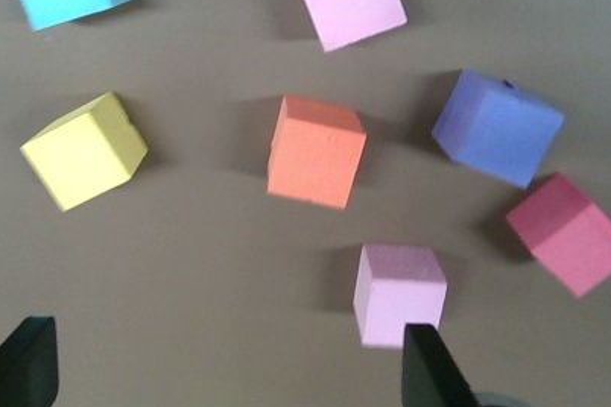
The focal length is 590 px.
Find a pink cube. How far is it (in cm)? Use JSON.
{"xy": [400, 290], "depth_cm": 46.7}
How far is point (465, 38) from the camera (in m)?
0.464
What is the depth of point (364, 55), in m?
0.469
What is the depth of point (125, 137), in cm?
46.1
